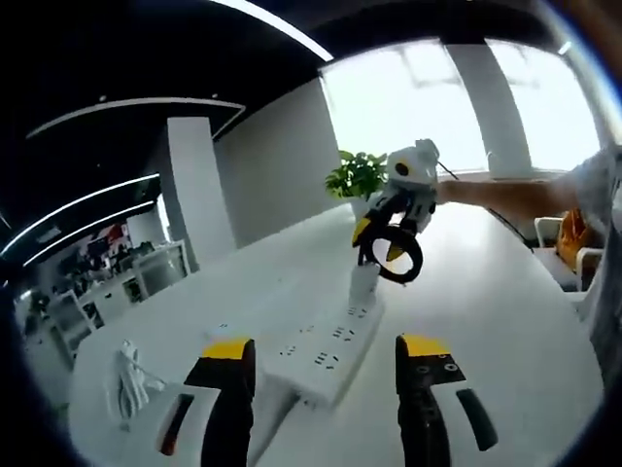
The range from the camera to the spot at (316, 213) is 295 cm.
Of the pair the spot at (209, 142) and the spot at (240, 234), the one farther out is the spot at (240, 234).
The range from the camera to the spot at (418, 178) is 28 cm.
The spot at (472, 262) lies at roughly 34 cm from the camera.
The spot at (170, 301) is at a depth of 52 cm.
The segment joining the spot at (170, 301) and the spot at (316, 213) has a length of 255 cm.
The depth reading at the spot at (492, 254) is 34 cm.
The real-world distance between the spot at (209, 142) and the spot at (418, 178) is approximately 379 cm.
